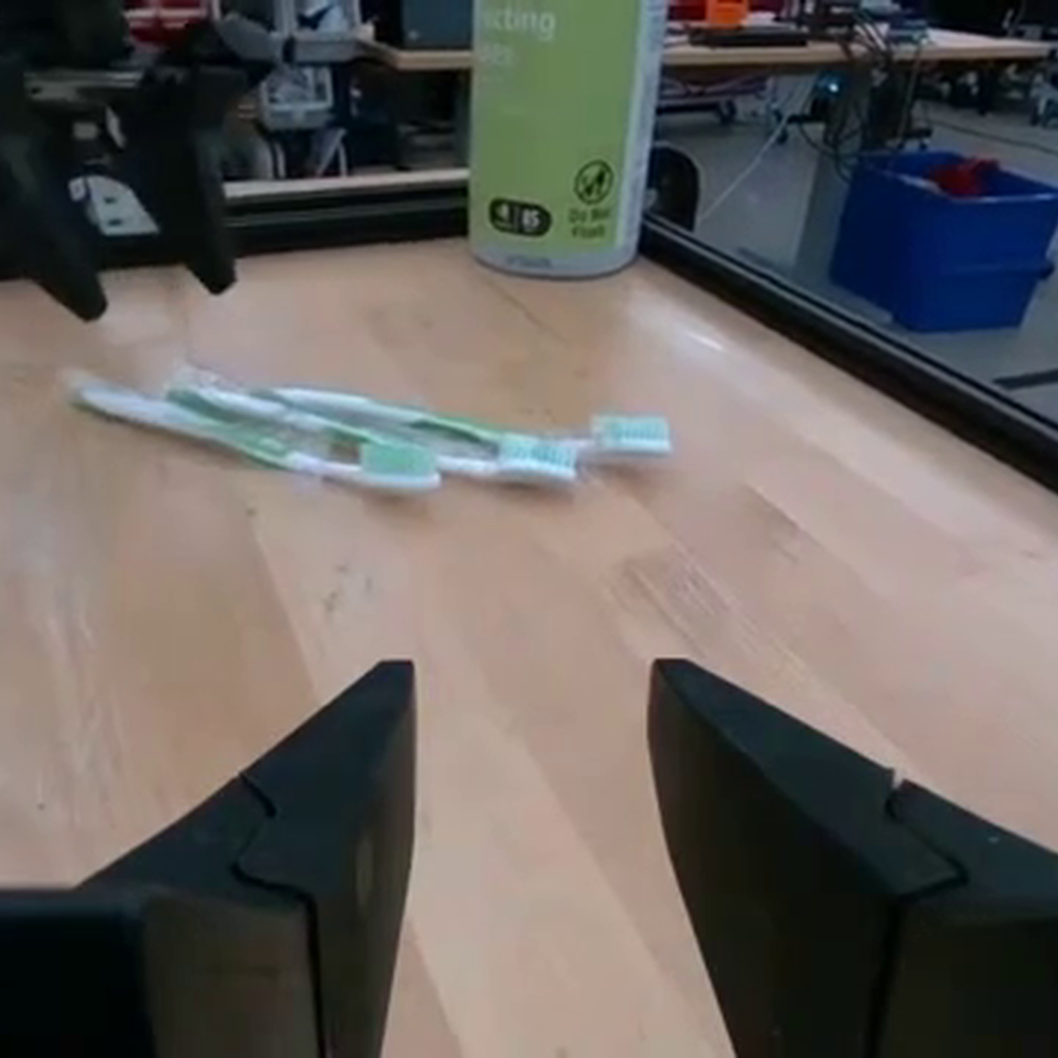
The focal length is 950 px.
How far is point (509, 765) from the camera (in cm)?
25.0
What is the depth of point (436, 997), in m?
0.20
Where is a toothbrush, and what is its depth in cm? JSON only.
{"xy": [392, 468], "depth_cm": 36.9}
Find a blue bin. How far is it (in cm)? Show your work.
Pixel: (941, 254)
Edge pixels: (844, 211), (1042, 277)
Size in pixels = sqrt((1042 - 844)^2 + (277 - 211)^2) = 209 px
Real size ≈ 55.8 cm
Depth = focal length * real size / size in pixels = 950 * 55.8 / 209 = 253.6 cm
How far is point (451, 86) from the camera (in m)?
2.28
